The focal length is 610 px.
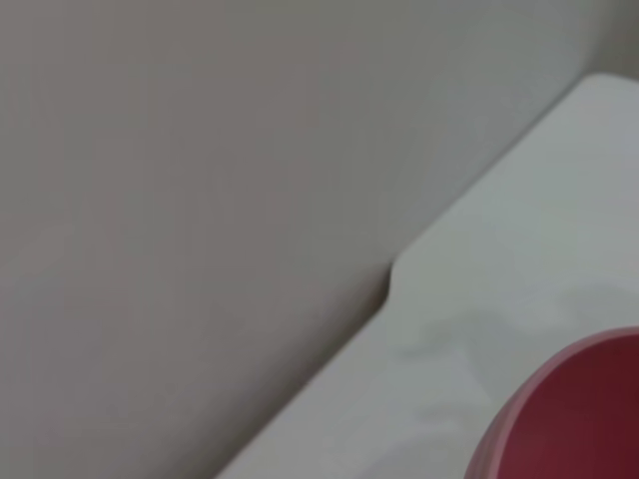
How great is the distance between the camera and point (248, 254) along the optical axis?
0.350 m

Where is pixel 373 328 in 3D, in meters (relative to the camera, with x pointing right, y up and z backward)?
(0.045, -0.064, -0.448)

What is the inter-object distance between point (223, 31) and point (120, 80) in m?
0.055

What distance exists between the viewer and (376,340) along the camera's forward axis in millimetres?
440

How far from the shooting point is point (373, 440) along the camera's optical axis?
382 millimetres

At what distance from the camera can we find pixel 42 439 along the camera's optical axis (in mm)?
289

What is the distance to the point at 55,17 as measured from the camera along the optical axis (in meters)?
0.212

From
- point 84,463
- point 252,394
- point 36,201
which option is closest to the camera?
point 36,201

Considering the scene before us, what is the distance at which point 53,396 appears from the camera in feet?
0.929

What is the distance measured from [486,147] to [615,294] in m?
0.174

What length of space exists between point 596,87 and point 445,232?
28.6 cm

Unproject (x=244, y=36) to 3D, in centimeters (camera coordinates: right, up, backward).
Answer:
(-3.1, 9.4, -28.0)

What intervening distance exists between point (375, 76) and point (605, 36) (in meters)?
0.433

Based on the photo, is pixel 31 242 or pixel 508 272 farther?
pixel 508 272

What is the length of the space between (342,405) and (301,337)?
0.060 metres

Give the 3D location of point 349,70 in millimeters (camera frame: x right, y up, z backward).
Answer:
(21, 99, -352)

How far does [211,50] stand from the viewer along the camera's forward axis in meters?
0.269

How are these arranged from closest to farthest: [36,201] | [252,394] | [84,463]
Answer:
[36,201] < [84,463] < [252,394]

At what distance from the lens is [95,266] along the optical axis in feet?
0.887

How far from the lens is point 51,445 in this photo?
295 mm

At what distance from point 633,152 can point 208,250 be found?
1.453 feet

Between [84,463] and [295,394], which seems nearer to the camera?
[84,463]

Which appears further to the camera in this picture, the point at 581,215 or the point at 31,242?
the point at 581,215
